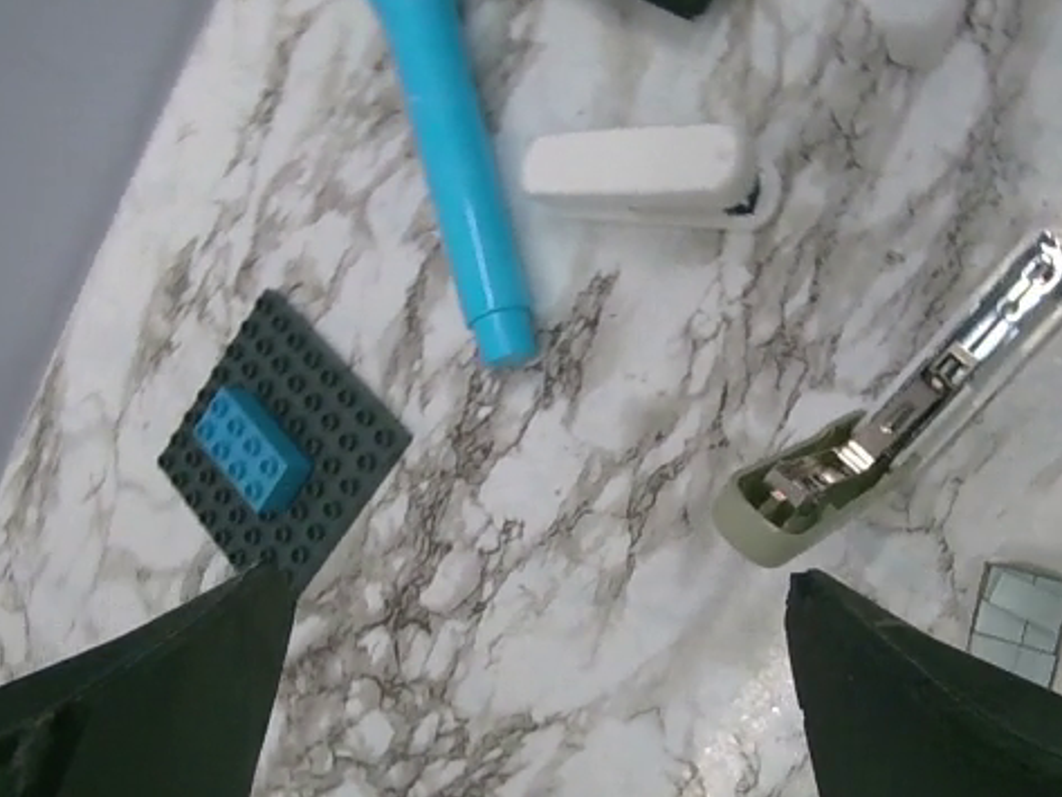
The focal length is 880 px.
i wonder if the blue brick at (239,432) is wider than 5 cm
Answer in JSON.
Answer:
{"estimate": false}
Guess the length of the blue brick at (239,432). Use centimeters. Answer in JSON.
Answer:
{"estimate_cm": 7.0}
